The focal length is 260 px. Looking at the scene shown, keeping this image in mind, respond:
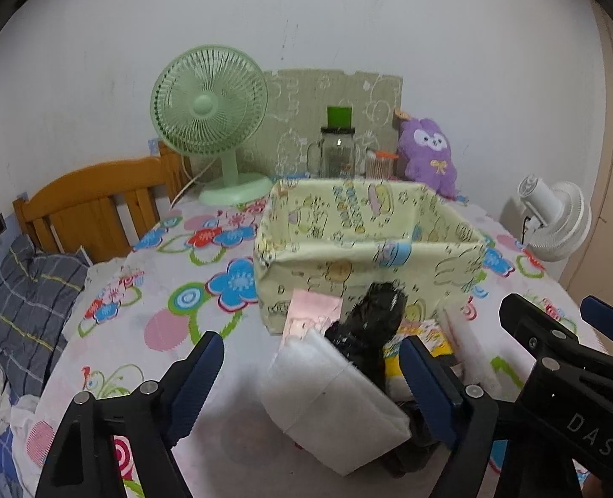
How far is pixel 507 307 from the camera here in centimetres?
10.0

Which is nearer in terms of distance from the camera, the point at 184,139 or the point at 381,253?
the point at 381,253

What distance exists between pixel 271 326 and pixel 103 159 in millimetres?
784

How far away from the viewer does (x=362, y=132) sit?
0.625m

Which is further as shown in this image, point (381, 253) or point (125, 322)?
point (125, 322)

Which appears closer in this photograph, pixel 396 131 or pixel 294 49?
pixel 294 49

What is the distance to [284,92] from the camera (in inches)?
22.27

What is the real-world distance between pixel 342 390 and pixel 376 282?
4.22 inches

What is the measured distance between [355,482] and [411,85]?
2.523 feet

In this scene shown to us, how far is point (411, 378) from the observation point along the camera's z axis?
0.302 ft

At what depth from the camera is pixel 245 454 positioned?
0.140 m

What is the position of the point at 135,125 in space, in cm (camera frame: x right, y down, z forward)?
(-48.2, -35.8, 56.0)

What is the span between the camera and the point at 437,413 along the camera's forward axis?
66 millimetres

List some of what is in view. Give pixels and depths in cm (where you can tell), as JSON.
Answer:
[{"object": "white soft pack", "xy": [332, 397], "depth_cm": 11.9}, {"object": "glass jar", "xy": [339, 151]}, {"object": "green desk fan", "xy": [214, 126], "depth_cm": 39.8}, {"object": "pink packet", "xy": [311, 314], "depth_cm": 19.7}, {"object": "pale yellow-green fabric storage box", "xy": [370, 265], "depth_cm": 19.7}, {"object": "purple plush rabbit", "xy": [428, 155], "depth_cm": 53.3}]

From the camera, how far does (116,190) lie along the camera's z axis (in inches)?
24.60

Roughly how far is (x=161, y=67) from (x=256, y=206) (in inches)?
19.48

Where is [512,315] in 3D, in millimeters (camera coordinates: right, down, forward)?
(101, 31, 95)

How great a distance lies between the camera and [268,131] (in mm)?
619
